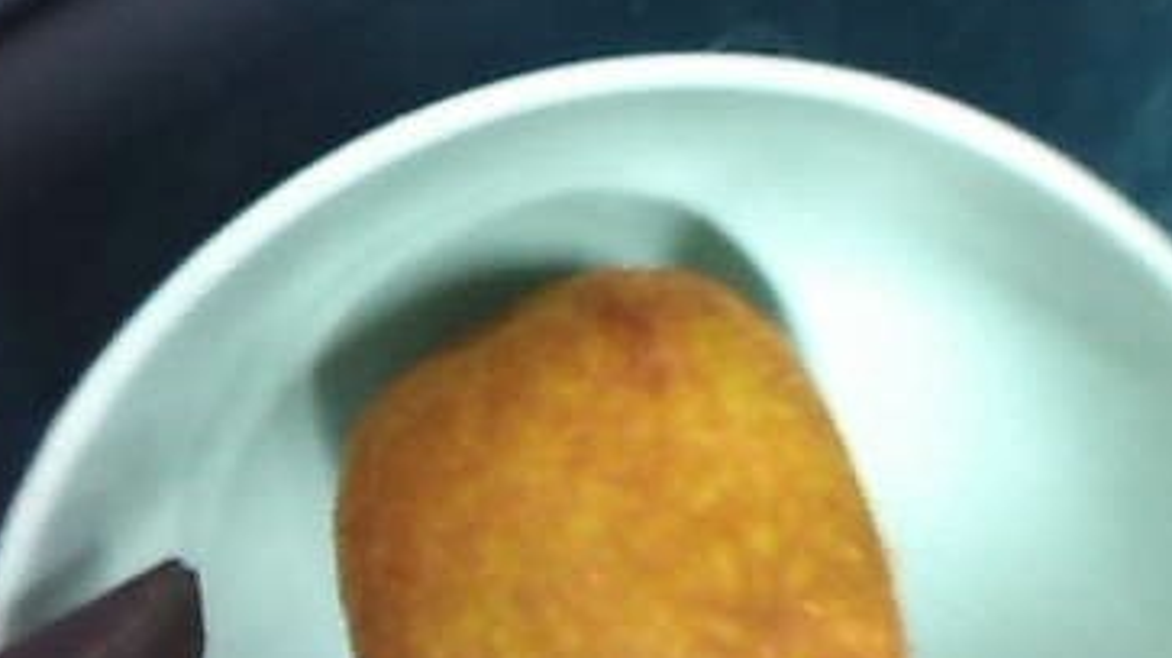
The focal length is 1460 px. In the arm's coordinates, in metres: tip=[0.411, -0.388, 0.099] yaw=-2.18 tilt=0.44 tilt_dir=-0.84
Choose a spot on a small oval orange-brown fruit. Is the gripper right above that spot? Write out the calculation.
Small oval orange-brown fruit: pixel (624, 627)
Where the gripper would land: (744, 566)
Error right in the image: about -0.012 m
Error up in the image: about -0.004 m
Image right, in the arm's axes = (cos(yaw), sin(yaw)) = (cos(-2.18), sin(-2.18)) = (-0.572, -0.820)
Image up, in the arm's axes = (-sin(yaw), cos(yaw)) = (0.820, -0.572)
Move = error right * image right + error up * image up = -0.012 * (-0.572, -0.820) + (-0.004) * (0.820, -0.572) = (0.004, 0.012) m
Goal = tip + move = (0.411, -0.388) + (0.004, 0.012) = (0.415, -0.376) m
Length of the move = sqrt(0.004^2 + 0.012^2) = 0.013 m
Lined up (within 0.02 m)? 0.013 < 0.02, so yes
